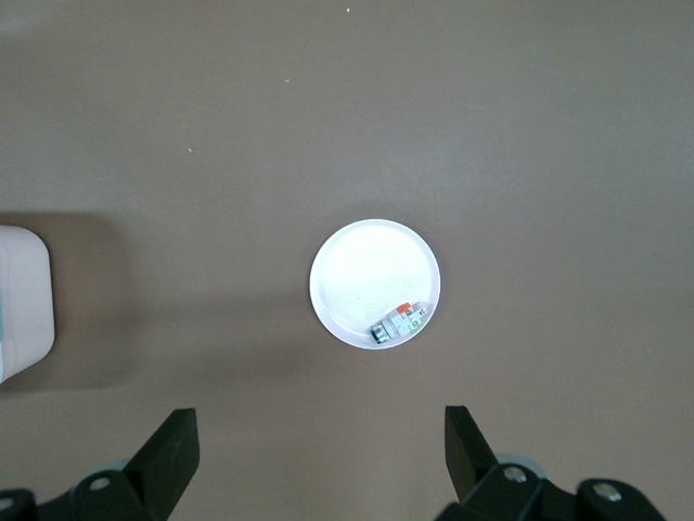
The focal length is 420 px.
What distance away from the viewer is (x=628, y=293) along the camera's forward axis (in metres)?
0.618

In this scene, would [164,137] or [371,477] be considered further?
[371,477]

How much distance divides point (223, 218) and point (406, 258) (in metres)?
0.268

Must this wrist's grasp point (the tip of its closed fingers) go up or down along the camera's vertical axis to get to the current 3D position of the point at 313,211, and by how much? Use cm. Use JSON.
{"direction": "up", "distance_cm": 13.3}

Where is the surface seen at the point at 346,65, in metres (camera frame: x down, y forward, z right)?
(-0.276, 0.588, -0.004)

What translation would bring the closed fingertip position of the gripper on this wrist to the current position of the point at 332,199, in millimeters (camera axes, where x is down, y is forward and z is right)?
(-150, 438, -14)

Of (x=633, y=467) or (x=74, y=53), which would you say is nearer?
(x=74, y=53)

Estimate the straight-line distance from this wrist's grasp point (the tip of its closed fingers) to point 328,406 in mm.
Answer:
486

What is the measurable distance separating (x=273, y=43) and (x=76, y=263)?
1.384ft

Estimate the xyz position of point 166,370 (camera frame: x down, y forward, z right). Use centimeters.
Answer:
(16.0, 61.5, -27.0)

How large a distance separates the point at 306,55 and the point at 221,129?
15.8 cm

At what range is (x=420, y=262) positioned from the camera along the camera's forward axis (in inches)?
23.84

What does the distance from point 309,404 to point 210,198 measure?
334mm

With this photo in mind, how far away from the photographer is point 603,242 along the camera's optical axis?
0.612 meters

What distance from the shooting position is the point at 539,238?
2.002 ft

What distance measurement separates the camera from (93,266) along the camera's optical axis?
0.603 m

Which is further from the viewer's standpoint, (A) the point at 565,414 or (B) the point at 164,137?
(A) the point at 565,414

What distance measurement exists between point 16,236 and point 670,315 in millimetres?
921

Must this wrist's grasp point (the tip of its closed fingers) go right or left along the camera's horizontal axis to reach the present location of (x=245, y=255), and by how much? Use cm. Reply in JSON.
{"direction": "left", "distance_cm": 13.9}

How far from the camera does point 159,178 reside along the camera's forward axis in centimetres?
59.5

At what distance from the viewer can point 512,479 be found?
0.102 metres

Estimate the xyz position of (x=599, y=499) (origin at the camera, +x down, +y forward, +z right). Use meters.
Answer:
(0.053, 0.093, 0.056)

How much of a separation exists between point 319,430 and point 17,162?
0.581 metres

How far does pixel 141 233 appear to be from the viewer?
0.600 meters

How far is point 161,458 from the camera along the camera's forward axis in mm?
120
